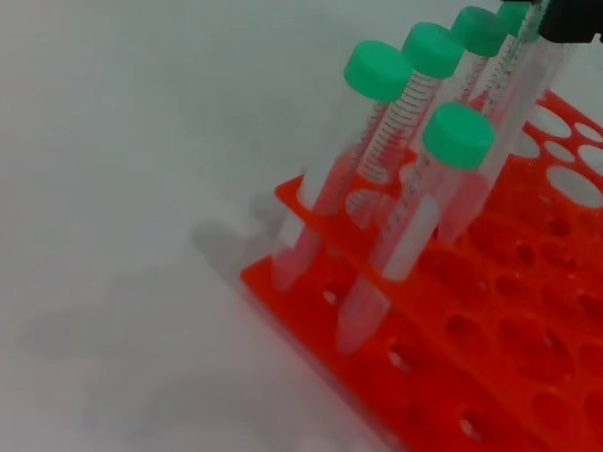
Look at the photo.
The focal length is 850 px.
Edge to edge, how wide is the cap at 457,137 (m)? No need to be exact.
approx. 0.02 m
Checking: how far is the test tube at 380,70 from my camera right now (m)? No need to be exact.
approx. 0.27 m
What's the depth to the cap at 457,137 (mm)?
approx. 259 mm
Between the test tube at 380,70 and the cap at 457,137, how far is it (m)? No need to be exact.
approx. 0.03 m
